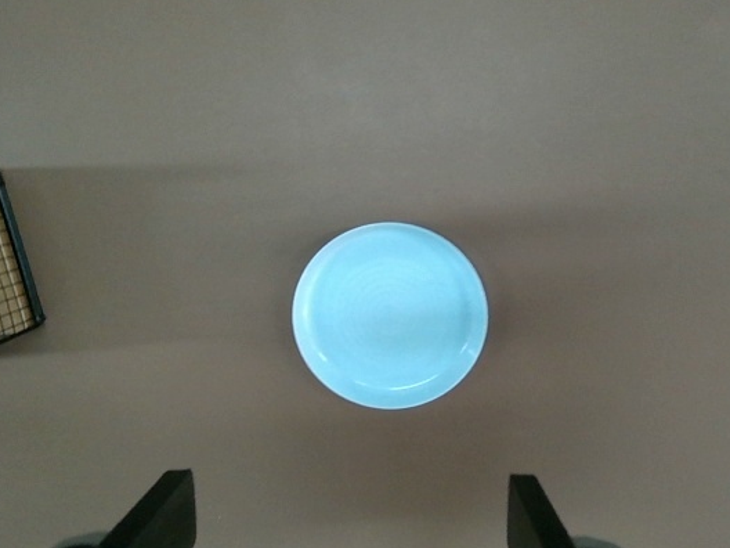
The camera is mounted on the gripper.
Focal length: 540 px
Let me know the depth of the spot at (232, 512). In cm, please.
59.8 cm
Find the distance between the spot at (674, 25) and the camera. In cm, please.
45.1 cm
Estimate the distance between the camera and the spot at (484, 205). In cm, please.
49.9 cm
